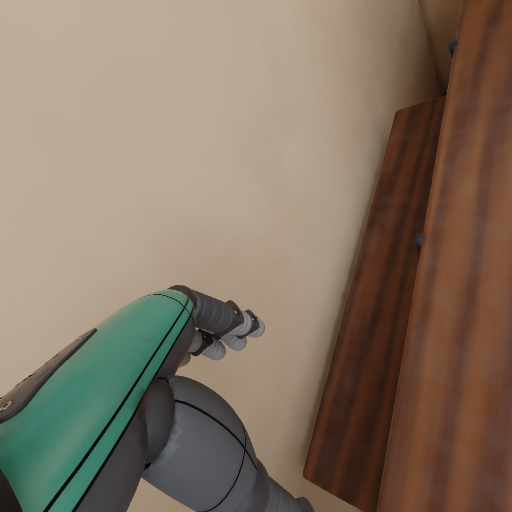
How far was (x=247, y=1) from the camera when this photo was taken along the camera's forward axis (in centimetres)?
57.1

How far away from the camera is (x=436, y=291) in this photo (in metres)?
0.442

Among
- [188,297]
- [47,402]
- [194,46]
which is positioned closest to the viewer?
[47,402]

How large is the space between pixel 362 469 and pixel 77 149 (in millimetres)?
654

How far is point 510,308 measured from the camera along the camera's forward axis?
38.0 centimetres

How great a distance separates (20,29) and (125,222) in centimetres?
21.9

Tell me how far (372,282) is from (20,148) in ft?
2.208

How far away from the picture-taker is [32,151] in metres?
0.327

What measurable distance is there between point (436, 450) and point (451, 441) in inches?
0.76

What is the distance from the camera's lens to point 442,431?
355mm

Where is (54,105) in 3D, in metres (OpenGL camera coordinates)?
(-0.221, 0.165, -0.342)

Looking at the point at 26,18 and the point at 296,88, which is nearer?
the point at 26,18

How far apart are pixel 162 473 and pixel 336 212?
78.6 centimetres

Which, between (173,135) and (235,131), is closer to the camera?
(173,135)

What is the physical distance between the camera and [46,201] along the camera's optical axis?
1.101 ft

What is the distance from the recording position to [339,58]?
2.737ft

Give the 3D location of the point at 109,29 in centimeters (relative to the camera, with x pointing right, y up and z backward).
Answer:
(-18.2, 28.1, -38.7)

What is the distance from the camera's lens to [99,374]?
0.081 m

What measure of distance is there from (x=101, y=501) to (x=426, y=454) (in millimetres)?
405

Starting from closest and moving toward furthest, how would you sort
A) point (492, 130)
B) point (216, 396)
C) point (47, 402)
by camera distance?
point (47, 402) < point (216, 396) < point (492, 130)

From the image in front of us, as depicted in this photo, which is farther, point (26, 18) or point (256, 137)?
point (256, 137)

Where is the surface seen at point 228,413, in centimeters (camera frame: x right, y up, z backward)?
(-0.9, -5.0, -9.9)

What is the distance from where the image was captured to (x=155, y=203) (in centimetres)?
43.1
